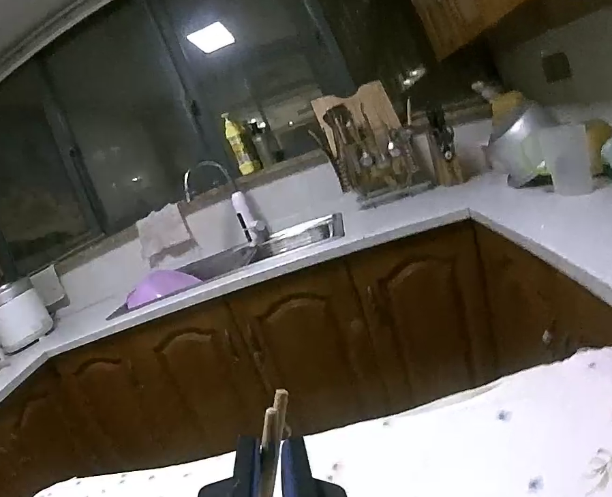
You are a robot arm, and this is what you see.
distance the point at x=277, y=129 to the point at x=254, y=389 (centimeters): 107.5
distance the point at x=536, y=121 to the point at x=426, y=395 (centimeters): 86.9
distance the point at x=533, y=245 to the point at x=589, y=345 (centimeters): 21.6
